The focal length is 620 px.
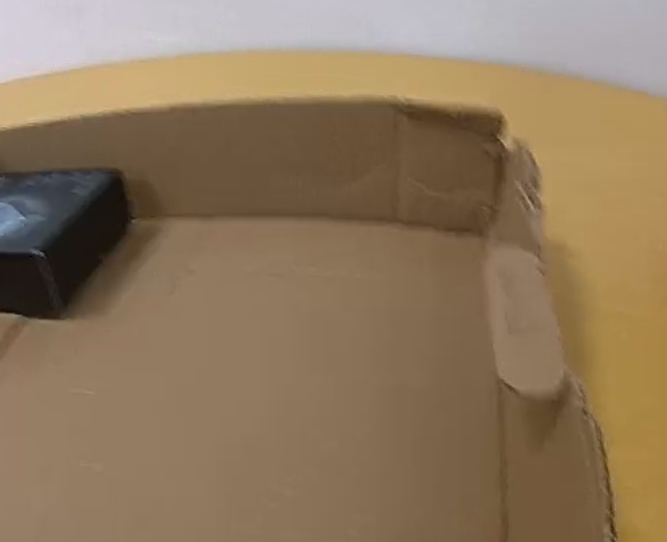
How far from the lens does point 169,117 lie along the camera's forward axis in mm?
370

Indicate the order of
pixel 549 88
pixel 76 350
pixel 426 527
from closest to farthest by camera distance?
1. pixel 426 527
2. pixel 76 350
3. pixel 549 88

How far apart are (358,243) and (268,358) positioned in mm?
106

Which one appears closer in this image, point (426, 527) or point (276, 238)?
point (426, 527)

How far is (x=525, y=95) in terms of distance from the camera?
0.688 metres

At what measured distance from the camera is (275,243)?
0.351m

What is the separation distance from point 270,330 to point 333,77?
1.620 feet

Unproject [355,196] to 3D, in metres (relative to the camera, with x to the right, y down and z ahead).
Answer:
(0.014, -0.046, 0.378)

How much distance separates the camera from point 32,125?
1.232 feet

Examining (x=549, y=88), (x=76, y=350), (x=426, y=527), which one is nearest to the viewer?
(x=426, y=527)

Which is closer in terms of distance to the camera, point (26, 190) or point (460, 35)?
point (26, 190)

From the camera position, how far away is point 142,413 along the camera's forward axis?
24.3cm

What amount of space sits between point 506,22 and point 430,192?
1.944 feet

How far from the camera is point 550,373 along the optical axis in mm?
175

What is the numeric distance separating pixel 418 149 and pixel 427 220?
4.4 cm

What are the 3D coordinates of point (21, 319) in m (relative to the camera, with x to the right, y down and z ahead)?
(-0.169, 0.019, 0.307)

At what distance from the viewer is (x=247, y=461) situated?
0.723 ft

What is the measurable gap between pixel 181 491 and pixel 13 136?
0.294m

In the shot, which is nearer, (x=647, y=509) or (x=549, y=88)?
(x=647, y=509)

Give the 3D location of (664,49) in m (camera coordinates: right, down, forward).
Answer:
(0.497, -0.370, 0.801)

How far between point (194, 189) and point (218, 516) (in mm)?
236

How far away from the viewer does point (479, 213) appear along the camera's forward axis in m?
0.362

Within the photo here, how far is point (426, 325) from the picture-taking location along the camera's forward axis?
289 mm
